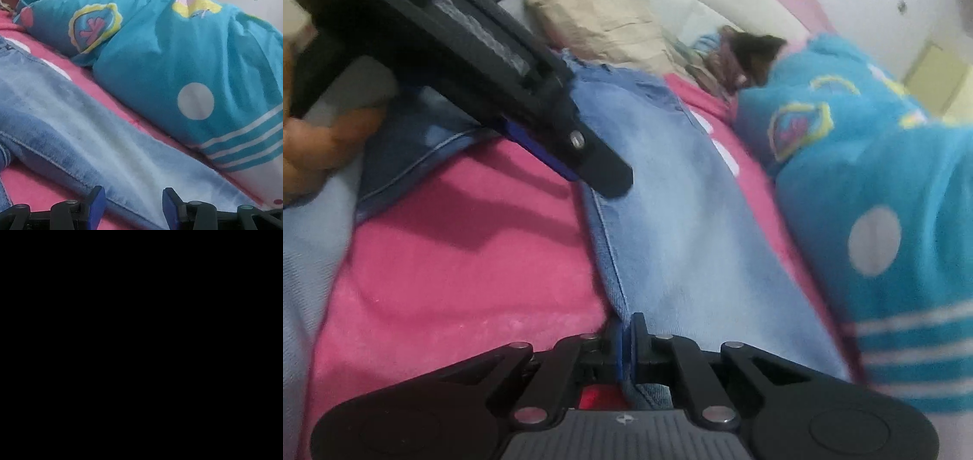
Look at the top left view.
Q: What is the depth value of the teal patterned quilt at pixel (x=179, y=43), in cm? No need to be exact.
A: 36
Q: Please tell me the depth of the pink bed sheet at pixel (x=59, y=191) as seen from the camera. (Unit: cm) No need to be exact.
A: 16
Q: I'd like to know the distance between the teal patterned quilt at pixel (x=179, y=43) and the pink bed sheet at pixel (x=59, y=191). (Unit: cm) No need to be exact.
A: 29
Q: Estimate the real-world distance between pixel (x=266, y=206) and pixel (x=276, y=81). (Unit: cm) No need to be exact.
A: 25
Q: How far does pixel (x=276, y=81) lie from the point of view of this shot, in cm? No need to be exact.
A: 32
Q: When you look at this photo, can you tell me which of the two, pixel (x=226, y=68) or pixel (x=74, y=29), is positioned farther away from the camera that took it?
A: pixel (x=74, y=29)
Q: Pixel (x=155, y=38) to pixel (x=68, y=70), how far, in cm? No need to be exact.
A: 17
